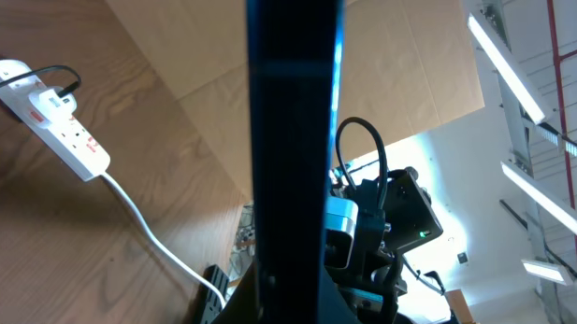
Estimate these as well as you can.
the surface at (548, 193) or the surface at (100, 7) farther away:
surface at (548, 193)
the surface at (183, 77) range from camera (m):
0.87
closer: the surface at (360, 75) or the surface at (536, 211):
surface at (360, 75)
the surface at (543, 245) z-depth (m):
3.97
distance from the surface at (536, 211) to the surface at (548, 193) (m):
0.55
